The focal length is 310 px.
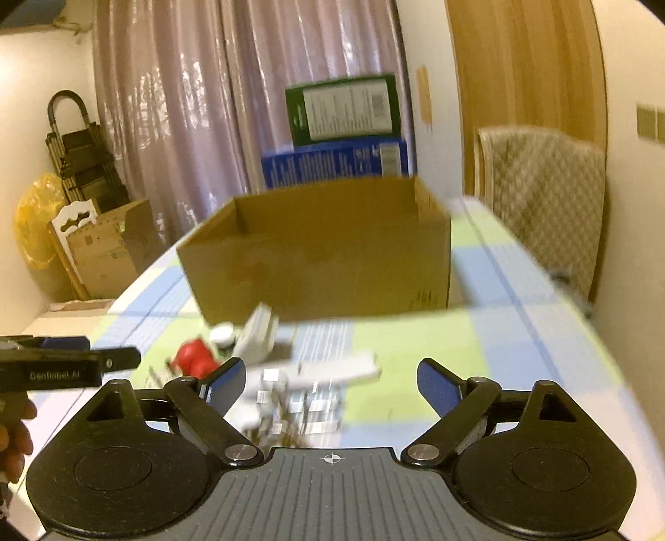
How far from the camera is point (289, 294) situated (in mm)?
378

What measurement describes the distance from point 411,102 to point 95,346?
1479 millimetres

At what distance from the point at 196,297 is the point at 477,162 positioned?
0.691 meters

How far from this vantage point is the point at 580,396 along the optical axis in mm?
222

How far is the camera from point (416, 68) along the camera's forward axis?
987mm

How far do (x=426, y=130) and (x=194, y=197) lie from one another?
133.6 centimetres

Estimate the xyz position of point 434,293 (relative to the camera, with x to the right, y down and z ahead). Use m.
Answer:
(0.124, 0.007, 0.364)

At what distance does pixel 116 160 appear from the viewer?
157.5cm

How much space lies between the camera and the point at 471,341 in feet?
1.075

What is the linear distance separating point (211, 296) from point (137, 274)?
0.993 meters

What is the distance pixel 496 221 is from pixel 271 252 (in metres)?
0.505

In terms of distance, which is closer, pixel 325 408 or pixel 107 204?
pixel 325 408

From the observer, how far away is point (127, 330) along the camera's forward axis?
17.47 inches

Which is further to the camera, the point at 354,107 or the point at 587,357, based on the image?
the point at 354,107

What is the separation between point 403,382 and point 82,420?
0.285 metres

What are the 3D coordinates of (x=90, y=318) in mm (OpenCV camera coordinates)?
(-1037, 132, 1040)

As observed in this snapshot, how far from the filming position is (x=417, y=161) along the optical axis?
1.361 metres

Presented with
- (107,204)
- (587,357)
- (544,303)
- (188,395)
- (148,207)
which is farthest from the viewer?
(107,204)

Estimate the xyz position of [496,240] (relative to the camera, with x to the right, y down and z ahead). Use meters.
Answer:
(0.312, -0.089, 0.529)

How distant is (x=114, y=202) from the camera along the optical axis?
160.9 centimetres

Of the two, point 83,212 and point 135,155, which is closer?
point 83,212

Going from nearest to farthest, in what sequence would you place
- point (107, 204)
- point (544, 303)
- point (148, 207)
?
point (544, 303), point (148, 207), point (107, 204)

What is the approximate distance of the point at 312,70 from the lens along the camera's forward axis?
1252 mm
